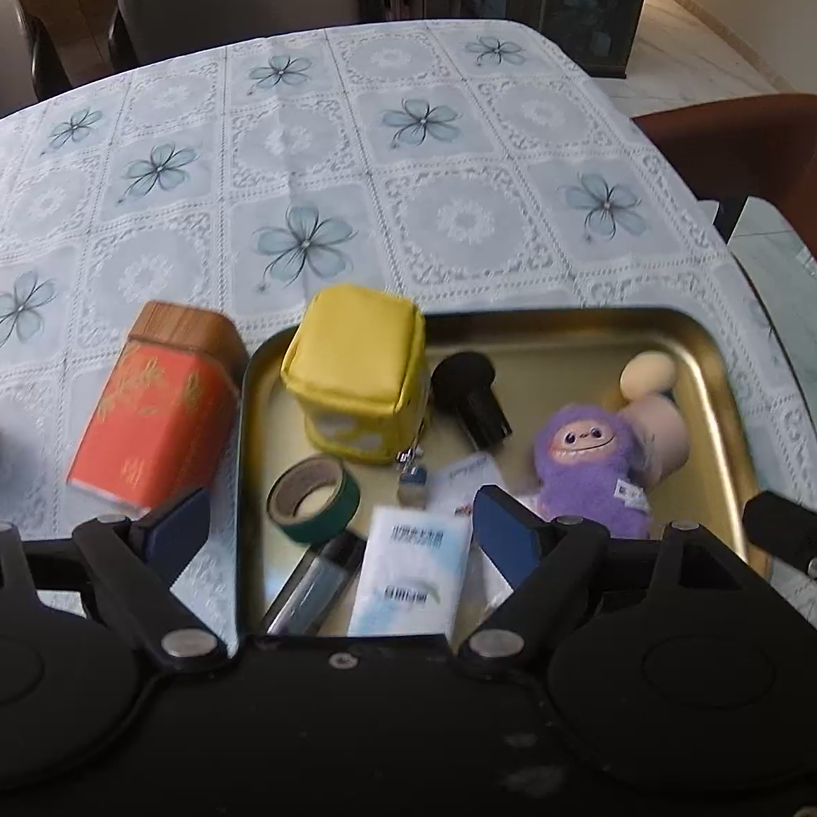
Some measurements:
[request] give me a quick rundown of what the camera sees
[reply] A gold-coloured tray sits on a table with a patterned cloth, holding a yellow cube-shaped pouch, a green tape roll, a purple plush toy, a white and light blue packet and a few other small items. A red-orange container with a wooden-looking lid stands to the left of the tray. Black gripper parts fill the bottom of the view, and there are chairs around the table.
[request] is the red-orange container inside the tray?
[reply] No, it's to the left of it.
[request] Could you figure out which of the yellow soft cube pouch at <358, 372> and the flowered tablecloth at <333, 151> is farther away?
[reply] the flowered tablecloth
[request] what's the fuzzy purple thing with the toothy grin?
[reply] A plush toy
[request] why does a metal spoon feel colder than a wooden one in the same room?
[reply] Metal conducts heat away from your hand faster than wood does.
